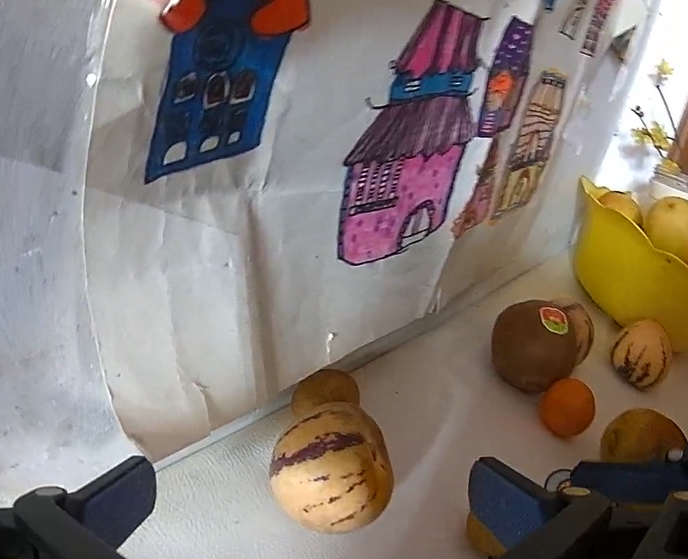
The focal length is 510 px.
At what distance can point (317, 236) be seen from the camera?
17.9 cm

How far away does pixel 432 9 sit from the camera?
16.0cm

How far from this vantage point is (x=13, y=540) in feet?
0.23

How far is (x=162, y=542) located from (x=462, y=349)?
0.738 ft

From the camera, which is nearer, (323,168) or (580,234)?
(323,168)

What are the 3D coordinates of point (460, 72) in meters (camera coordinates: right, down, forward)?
(0.049, -0.086, 0.195)

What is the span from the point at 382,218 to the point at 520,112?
123 mm

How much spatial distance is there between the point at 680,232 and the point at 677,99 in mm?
242

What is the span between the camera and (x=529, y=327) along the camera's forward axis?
0.29 meters

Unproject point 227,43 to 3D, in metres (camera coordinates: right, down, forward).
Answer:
(-0.028, -0.059, 0.115)

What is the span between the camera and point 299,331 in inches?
7.24

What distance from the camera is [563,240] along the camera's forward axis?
1.681 feet

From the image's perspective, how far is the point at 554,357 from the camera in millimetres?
282

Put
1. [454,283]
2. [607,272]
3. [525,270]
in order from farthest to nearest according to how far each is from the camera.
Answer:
[525,270], [607,272], [454,283]

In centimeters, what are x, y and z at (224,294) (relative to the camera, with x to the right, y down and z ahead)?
(-3.5, 0.4, 14.7)

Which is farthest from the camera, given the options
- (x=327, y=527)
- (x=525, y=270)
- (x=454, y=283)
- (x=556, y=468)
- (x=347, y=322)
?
(x=525, y=270)

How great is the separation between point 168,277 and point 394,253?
0.378 feet

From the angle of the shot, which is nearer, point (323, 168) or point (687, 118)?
point (323, 168)

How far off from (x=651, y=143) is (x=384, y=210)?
0.39 metres

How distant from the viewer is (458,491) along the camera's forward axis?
0.707ft

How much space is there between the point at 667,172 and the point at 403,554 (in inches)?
15.79

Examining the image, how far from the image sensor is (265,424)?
215 millimetres

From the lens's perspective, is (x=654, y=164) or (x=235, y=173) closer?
(x=235, y=173)
